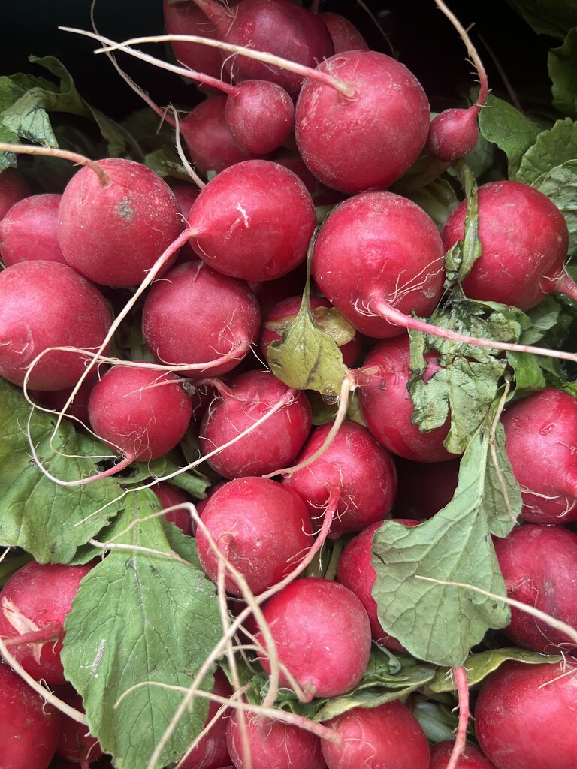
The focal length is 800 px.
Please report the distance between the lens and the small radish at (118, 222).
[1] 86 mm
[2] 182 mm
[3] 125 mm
2
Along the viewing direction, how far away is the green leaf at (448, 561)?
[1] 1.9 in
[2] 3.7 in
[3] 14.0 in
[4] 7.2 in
4
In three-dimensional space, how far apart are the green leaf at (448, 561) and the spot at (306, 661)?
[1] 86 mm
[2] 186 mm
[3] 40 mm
3
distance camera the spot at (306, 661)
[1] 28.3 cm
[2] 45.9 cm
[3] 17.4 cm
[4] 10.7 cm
3
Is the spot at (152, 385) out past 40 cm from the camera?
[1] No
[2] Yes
1
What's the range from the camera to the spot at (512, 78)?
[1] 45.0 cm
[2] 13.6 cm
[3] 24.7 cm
3
